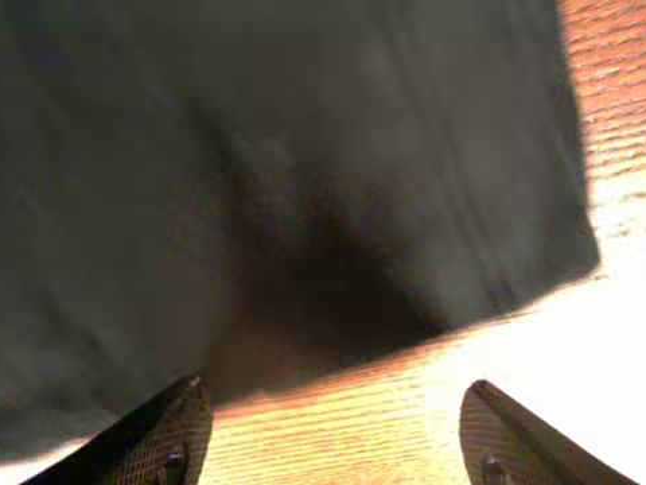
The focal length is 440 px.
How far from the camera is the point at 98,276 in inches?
4.26

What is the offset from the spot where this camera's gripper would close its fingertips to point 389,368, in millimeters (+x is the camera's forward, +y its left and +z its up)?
(19, -15, 1)

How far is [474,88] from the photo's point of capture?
9.1 cm

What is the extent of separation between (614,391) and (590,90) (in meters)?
0.079

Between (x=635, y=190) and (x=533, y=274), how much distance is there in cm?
3.0

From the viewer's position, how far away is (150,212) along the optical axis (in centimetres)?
10.3

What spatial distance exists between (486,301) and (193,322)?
74mm

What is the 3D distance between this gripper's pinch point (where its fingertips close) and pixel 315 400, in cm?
2.5

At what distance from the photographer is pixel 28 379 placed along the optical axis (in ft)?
0.389

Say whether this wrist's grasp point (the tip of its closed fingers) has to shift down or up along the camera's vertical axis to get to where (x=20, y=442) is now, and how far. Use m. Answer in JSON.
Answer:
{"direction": "down", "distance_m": 0.022}

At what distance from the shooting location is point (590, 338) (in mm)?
110

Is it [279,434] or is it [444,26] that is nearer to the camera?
[444,26]

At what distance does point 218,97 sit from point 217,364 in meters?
0.067

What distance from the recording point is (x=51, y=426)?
4.85 inches

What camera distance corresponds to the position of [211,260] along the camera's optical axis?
106 millimetres

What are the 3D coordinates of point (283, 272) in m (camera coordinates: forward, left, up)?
(0.106, 0.009, -0.007)

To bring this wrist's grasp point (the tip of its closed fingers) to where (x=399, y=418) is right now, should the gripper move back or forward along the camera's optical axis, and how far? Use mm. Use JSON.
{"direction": "forward", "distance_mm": 24}

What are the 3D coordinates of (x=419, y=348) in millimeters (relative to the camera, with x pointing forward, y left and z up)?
(112, -25, -27)

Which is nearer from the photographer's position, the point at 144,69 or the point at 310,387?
the point at 144,69

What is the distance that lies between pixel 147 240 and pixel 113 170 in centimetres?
1.8

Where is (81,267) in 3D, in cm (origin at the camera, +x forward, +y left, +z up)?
(10.8, 5.9, -0.6)

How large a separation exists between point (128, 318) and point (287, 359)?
0.042 m

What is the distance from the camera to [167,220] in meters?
0.103

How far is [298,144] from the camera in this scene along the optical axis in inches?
3.80

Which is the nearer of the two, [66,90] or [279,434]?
[66,90]
